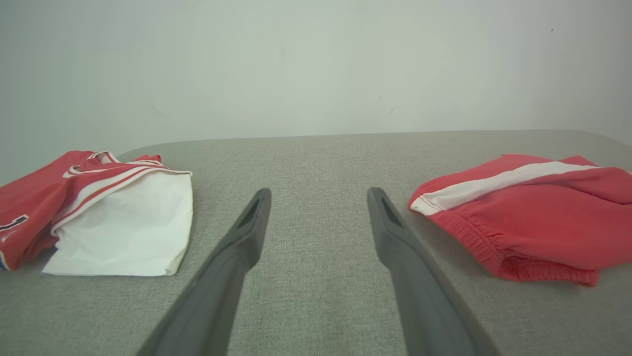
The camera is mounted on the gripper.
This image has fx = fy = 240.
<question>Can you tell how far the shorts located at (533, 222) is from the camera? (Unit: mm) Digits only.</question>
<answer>194</answer>
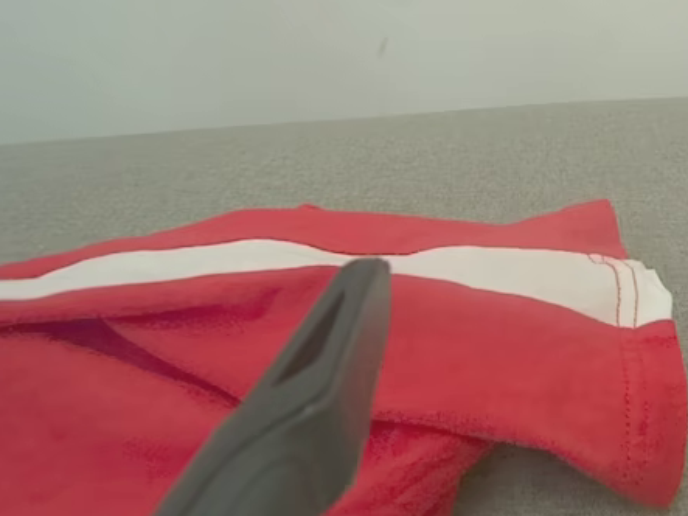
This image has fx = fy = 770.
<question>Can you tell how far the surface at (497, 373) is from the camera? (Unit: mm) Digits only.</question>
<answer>195</answer>
